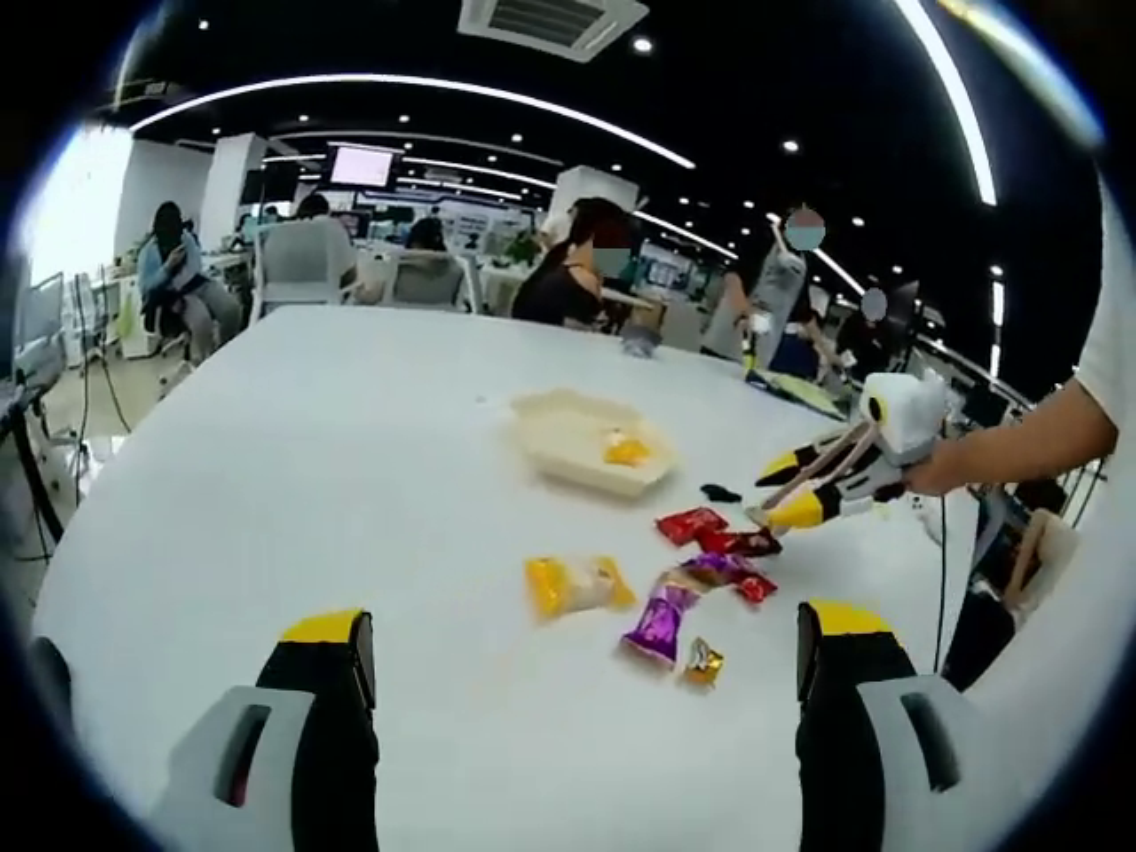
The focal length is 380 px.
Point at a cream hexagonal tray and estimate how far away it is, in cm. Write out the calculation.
Position in the image: (565, 426)
Endpoints: (518, 421), (675, 464)
Apparent size = √((675 - 518)² + (464 - 421)²) = 163 px
Real size ≈ 19.5 cm
Distance = focal length × real size / apparent size = 380 × 19.5 / 163 = 45.5 cm
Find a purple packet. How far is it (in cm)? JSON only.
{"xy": [652, 638], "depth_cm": 21.6}
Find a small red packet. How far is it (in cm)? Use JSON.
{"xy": [687, 524], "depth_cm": 34.4}
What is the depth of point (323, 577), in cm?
19.7
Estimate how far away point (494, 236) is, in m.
5.370
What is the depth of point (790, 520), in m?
0.284
